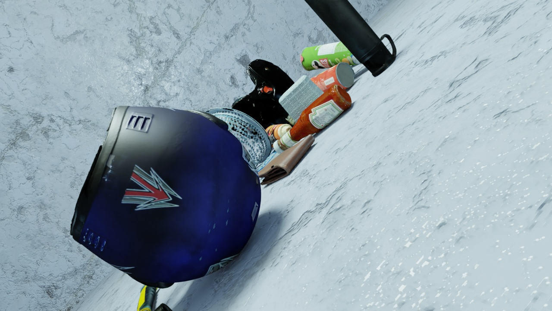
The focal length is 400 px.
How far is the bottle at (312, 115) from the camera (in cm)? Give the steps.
Edges: (274, 150), (346, 91)
Real size across the view ≈ 20.3 cm
Size in pixels = √((346 − 274)² + (150 − 91)²) = 93 px
Distance from the camera = focal length × real size ÷ size in pixels = 400 × 20.3 ÷ 93 = 87.3 cm
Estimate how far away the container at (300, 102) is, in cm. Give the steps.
Edges: (317, 86), (286, 120)
Real size across the view ≈ 10.6 cm
Size in pixels = √((317 − 286)² + (120 − 86)²) = 46 px
Distance from the camera = focal length × real size ÷ size in pixels = 400 × 10.6 ÷ 46 = 92.2 cm
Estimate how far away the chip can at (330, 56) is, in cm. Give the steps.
Edges: (300, 60), (353, 54)
Real size across the view ≈ 14.8 cm
Size in pixels = √((353 − 300)² + (60 − 54)²) = 53 px
Distance from the camera = focal length × real size ÷ size in pixels = 400 × 14.8 ÷ 53 = 111.7 cm
